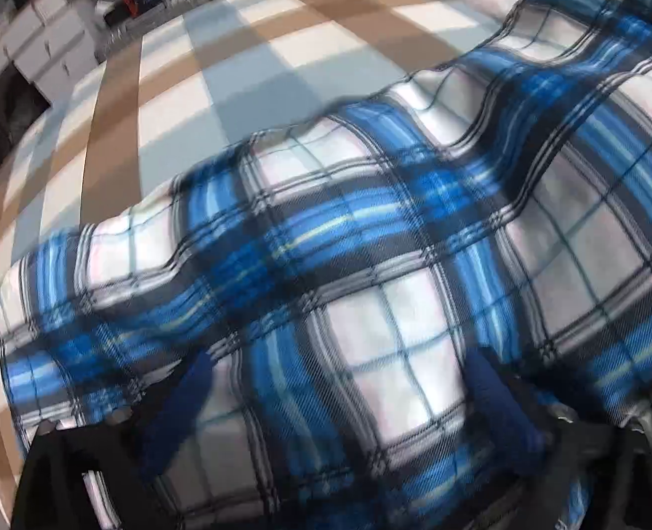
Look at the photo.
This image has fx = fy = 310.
depth to the spot at column 324, row 38:
185 millimetres
camera depth of the spot at column 173, row 390:
78 millimetres
the spot at column 107, row 145-the spot at column 449, row 287 closer to camera:
the spot at column 449, row 287
the spot at column 472, row 292 distance from viewpoint:
100 millimetres
